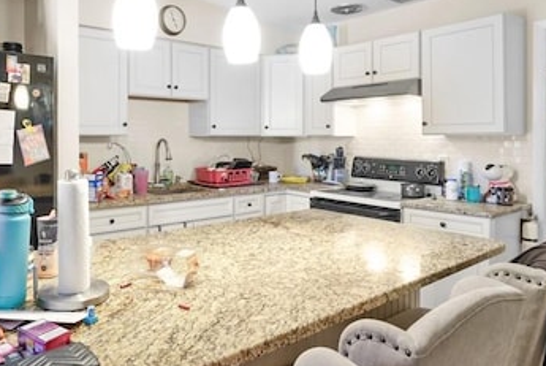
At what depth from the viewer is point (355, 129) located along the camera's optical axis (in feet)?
14.7

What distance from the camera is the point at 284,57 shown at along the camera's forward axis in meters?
4.37

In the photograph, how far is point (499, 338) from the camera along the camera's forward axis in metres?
1.09

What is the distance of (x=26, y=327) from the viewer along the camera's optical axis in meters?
0.92

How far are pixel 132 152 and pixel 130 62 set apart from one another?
775 millimetres

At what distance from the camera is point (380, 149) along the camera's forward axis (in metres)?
4.36

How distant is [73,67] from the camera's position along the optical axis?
276cm

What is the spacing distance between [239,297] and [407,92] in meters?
2.82

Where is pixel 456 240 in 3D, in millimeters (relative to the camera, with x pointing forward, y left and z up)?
(1955, -703, -216)

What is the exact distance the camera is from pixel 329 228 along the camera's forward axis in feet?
6.96

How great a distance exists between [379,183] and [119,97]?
7.82ft

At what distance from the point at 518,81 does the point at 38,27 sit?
3298 millimetres

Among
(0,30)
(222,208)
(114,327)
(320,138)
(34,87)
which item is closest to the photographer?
(114,327)

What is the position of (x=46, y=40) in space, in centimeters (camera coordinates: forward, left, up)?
(272, 145, 91)

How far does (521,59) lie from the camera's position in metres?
3.47

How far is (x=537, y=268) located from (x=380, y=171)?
9.55 ft

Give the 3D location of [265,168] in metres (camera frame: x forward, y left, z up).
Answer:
(4.53, 0.10, 0.15)

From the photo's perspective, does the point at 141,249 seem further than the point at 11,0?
No

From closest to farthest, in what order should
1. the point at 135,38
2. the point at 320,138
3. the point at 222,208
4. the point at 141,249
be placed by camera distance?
the point at 135,38 → the point at 141,249 → the point at 222,208 → the point at 320,138

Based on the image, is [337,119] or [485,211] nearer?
[485,211]

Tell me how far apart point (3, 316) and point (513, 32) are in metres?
3.53

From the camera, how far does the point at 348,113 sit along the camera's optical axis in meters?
4.42

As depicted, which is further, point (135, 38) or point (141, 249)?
point (141, 249)
